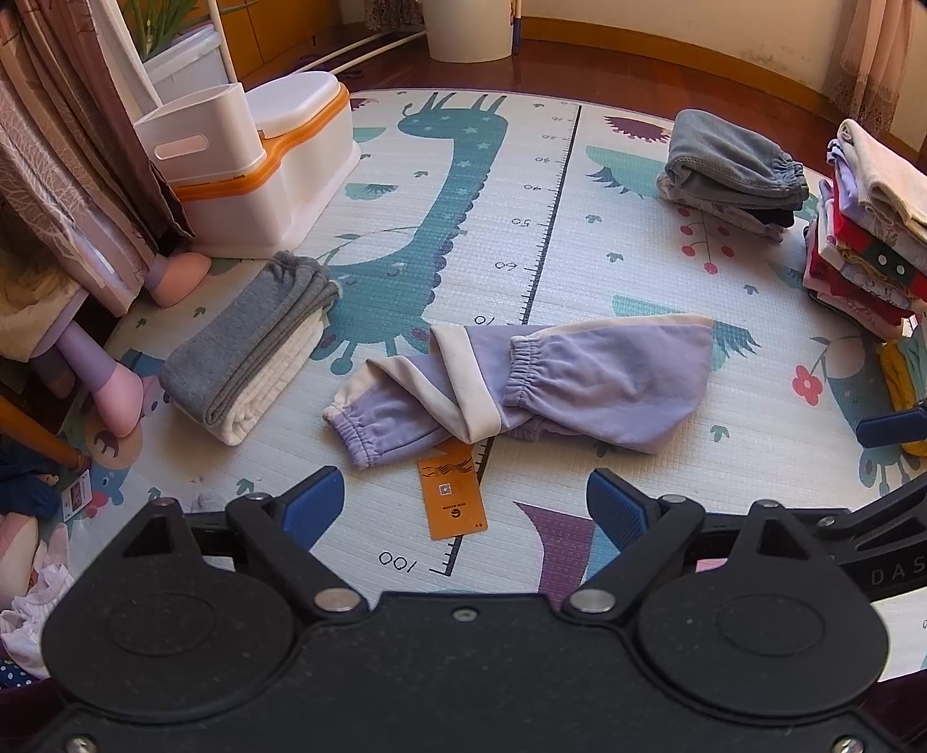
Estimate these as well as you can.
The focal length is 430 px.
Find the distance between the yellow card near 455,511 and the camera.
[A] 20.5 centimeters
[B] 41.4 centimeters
[B] 41.4 centimeters
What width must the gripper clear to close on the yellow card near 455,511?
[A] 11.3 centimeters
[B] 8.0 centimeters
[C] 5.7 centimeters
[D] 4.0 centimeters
[C] 5.7 centimeters
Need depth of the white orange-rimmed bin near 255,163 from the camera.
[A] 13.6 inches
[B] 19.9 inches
[B] 19.9 inches
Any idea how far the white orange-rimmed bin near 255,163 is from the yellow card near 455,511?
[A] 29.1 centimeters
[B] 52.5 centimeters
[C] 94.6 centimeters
[B] 52.5 centimeters
